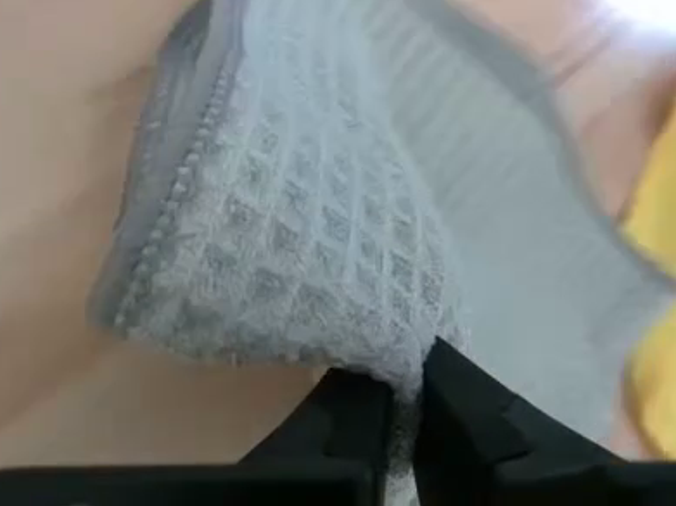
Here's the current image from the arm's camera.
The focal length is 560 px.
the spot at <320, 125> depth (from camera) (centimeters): 11
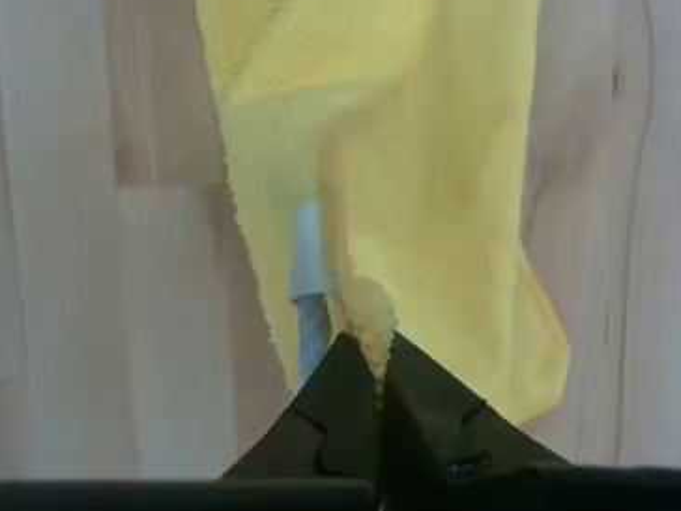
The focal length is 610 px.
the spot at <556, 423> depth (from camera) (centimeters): 30
